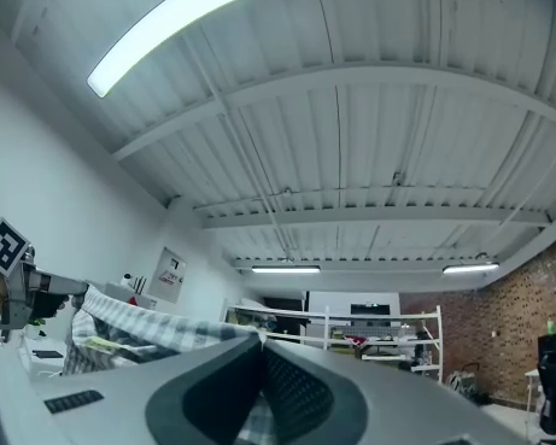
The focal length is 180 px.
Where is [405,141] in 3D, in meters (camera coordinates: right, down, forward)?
(1.060, -0.697, 1.330)

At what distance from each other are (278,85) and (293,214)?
146.5cm

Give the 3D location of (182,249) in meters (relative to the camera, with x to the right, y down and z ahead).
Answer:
(-1.226, 0.319, 2.130)

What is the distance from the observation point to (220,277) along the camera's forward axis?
126.19 inches

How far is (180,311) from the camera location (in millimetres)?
1899

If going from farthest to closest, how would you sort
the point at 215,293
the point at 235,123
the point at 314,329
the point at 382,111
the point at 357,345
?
the point at 314,329 > the point at 215,293 > the point at 357,345 > the point at 235,123 > the point at 382,111

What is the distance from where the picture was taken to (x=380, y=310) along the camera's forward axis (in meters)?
6.061

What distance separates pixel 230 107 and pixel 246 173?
789 millimetres

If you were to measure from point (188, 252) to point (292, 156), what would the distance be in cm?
174.8

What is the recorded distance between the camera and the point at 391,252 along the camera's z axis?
9.134ft

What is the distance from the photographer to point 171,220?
2.015m

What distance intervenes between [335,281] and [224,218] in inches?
96.40

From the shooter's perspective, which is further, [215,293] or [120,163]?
[215,293]

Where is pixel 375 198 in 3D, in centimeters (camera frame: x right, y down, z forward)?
(107.5, -28.5, 191.4)

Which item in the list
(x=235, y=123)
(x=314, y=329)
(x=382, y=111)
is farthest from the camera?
(x=314, y=329)

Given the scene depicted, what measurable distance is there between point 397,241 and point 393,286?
3.886ft

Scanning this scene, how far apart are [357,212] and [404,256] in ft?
5.440

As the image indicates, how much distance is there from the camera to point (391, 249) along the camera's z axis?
270.1 centimetres

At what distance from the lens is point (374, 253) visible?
2.898m

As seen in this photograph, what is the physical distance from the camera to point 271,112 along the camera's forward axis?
1333mm

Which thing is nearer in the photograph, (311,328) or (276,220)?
(276,220)

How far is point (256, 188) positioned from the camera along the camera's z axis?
204.5 cm

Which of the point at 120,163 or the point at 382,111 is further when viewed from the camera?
the point at 120,163
